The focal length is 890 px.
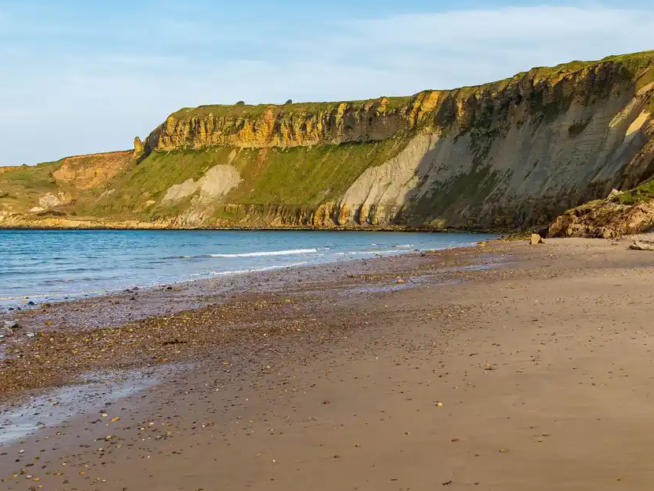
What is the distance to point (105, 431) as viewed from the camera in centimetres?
673

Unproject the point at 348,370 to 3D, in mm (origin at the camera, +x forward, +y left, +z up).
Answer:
(8482, -217, -1185)

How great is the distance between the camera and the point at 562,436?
5.27 m

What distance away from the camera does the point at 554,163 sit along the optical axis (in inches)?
3047

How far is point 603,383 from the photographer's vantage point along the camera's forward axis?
6.68m

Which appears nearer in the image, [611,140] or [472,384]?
[472,384]

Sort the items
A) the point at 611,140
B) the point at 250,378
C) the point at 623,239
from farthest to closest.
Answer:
the point at 611,140 > the point at 623,239 > the point at 250,378

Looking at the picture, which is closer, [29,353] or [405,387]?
[405,387]

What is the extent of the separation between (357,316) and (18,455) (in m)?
7.43

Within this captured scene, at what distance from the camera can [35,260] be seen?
39535 millimetres

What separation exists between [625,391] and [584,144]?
70.6 meters

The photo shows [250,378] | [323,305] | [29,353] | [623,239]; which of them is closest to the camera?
[250,378]

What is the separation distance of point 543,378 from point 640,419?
171cm

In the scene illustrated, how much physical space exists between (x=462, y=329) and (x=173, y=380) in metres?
3.65

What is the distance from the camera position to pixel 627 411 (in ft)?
18.6

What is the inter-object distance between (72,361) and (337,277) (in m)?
12.7

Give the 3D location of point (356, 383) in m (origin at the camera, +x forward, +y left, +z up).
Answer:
(7.77, -0.27, -1.20)

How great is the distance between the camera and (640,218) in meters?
35.7

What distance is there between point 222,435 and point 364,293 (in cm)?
1131

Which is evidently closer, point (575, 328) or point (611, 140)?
point (575, 328)

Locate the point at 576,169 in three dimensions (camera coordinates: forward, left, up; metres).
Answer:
(71.40, -20.67, 6.33)

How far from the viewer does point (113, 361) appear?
409 inches

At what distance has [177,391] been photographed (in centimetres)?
813
